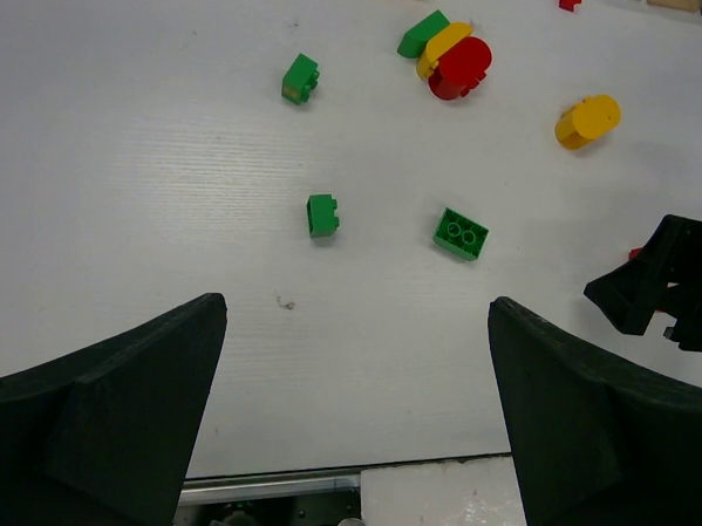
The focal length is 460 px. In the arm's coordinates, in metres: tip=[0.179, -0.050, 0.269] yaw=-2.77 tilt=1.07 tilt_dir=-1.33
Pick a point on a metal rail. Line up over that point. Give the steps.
Metal rail: pixel (271, 484)
Where the gripper would land: (296, 322)
Error right in the picture ≈ -0.016 m
Error up in the picture ≈ -0.133 m
Picture right, in the arm's axes = (cos(yaw), sin(yaw)) = (cos(-2.77), sin(-2.77)) = (-0.932, -0.363)
Picture up, in the arm's axes = (-sin(yaw), cos(yaw)) = (0.363, -0.932)
Move = error right × picture right + error up × picture up = -0.016 × (-0.932, -0.363) + (-0.133) × (0.363, -0.932) = (-0.033, 0.130) m
Goal = tip + move = (0.179, -0.050) + (-0.033, 0.130) = (0.146, 0.080) m
Distance to move = √((-0.033)² + 0.130²) = 0.134 m
Already lined up (within 0.02 m)? 0.134 ≥ 0.02, so no
